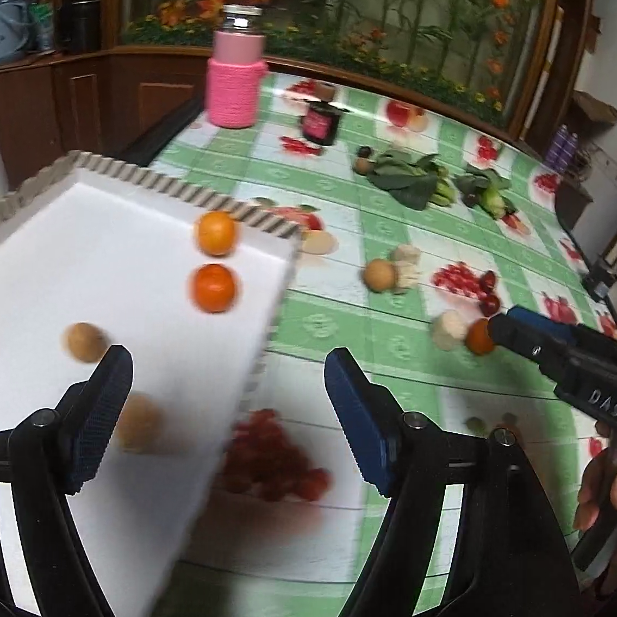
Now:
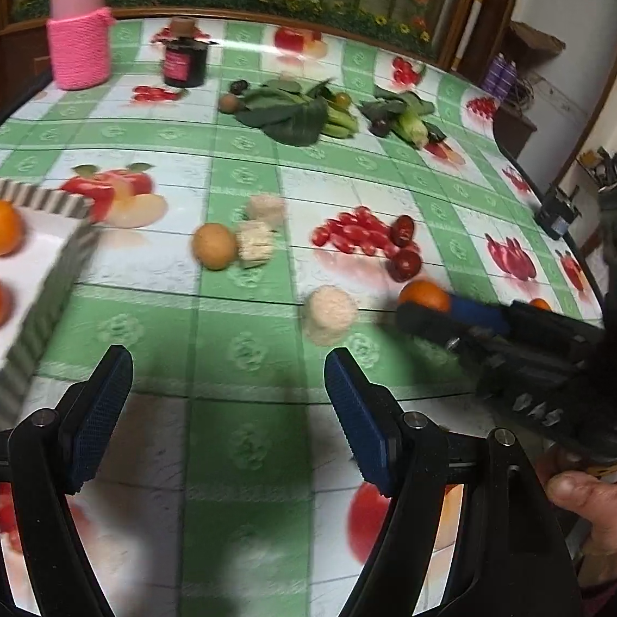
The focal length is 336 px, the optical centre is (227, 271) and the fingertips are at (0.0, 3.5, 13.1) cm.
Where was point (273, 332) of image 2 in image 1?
[415, 338]
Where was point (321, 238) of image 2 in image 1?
[437, 280]
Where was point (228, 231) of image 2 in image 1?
[391, 266]
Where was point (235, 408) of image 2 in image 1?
[397, 382]
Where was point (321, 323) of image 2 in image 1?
[446, 334]
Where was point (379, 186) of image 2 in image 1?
[471, 247]
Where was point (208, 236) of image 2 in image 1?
[379, 268]
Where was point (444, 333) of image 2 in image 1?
[529, 342]
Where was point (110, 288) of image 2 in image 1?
[307, 295]
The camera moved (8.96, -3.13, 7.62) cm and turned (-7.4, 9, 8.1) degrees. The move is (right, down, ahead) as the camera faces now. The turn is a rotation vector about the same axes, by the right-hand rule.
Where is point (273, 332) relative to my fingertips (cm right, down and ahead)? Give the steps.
Same point in image 1: (415, 338)
Lens distortion: too large to triangulate
Estimated depth: about 18.3 cm
Right of the camera = (x - centre x) * depth / focal length = (273 - 227) * 18.3 / 336 = 2.5 cm
Down from the camera = (y - centre y) * depth / focal length = (332 - 271) * 18.3 / 336 = 3.3 cm
Offset = (right, down, depth) - fingertips = (2.5, 3.3, 18.3) - (0.0, 3.5, 13.1) = (2.5, -0.2, 5.2) cm
Between the fingers? no
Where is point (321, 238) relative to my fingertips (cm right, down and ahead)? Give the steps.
Same point in image 1: (437, 280)
Lens distortion: too large to triangulate
Estimated depth: about 23.2 cm
Right of the camera: about 6.6 cm
Down from the camera: about -2.4 cm
Offset = (right, down, depth) - fingertips = (6.6, -2.4, 23.2) - (0.0, 3.5, 13.1) = (6.6, -5.9, 10.1) cm
Between the fingers? no
